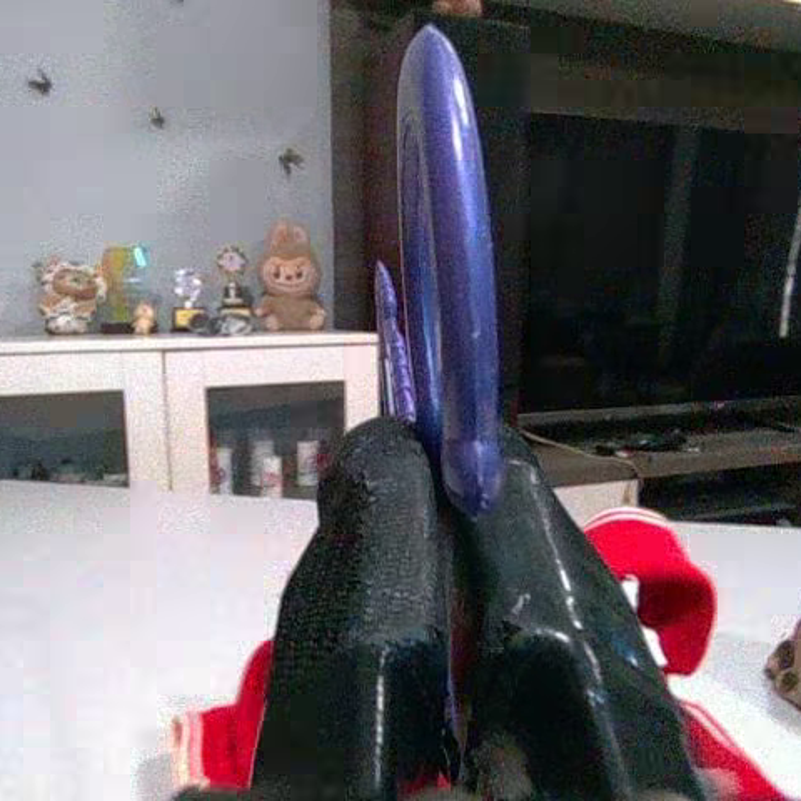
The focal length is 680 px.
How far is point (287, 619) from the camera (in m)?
0.064
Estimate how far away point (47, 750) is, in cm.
35.4
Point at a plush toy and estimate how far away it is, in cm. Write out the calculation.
Pixel: (291, 274)
Edge pixels: (261, 276), (319, 276)
Size in pixels = 319 − 261 = 58 px
Actual size ≈ 11.9 cm
Distance = focal length × actual size / size in pixels = 680 × 11.9 / 58 = 139.5 cm
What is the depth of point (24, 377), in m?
1.013
